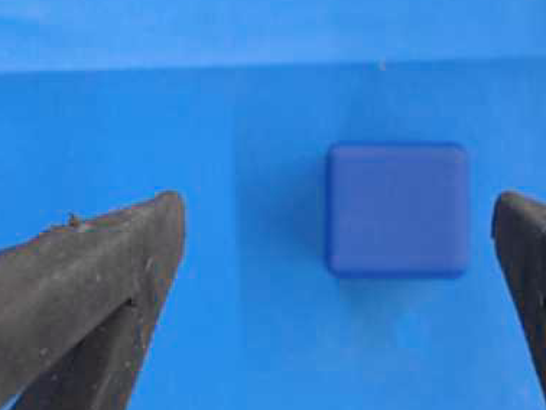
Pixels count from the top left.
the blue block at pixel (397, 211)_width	4.0 centimetres
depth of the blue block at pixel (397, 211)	26.0 centimetres
